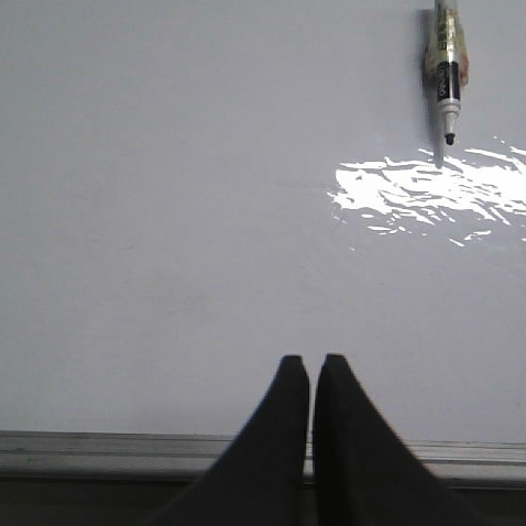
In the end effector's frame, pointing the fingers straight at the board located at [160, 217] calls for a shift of 8.8 cm left and 3.0 cm down.
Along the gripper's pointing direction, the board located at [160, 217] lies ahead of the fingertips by 21.3 cm.
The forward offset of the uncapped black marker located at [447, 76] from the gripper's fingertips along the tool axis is 26.2 cm.
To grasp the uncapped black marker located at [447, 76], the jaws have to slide right.
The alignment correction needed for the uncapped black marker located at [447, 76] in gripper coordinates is 8.9 cm right and 4.8 cm up.
